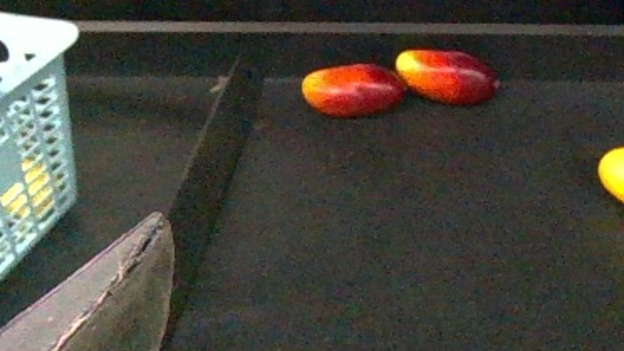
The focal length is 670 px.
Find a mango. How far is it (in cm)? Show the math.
Location: (354, 89)
Edges: (302, 90), (405, 90)
Span in pixels = 405 - 302 = 103 px
Physical span ≈ 12.3 cm
Depth = focal length × physical span / span in pixels = 670 × 12.3 / 103 = 80.0 cm
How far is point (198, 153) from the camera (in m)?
0.666
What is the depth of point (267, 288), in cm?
59.7
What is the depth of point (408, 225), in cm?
65.8
